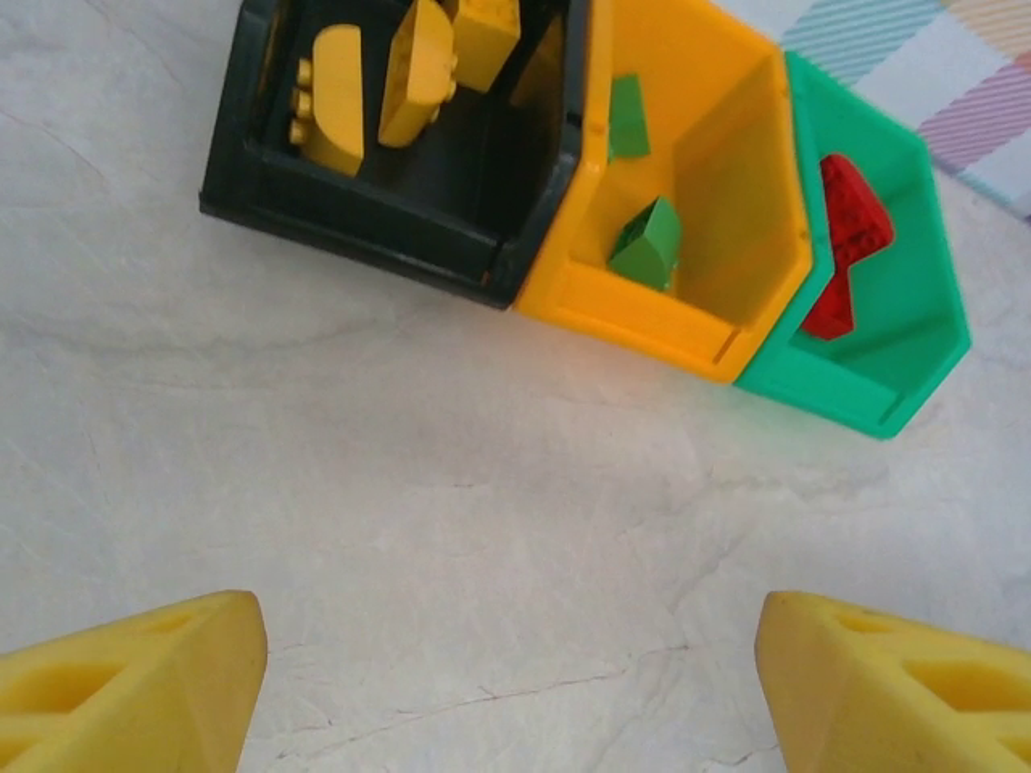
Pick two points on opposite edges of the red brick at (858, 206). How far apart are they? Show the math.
Real size ≈ 5.2 cm
Endpoints: (852, 165), (865, 254)
Apparent size = √((865 − 852)² + (254 − 165)²) = 90 px
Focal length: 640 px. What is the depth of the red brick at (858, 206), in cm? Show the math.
Depth = focal length × real size / apparent size = 640 × 5.2 / 90 = 37.0 cm
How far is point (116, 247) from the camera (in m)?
0.224
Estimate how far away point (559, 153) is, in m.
0.229
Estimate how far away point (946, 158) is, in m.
0.602
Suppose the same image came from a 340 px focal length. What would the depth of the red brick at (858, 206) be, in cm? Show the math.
Depth = focal length × real size / apparent size = 340 × 5.2 / 90 = 19.6 cm
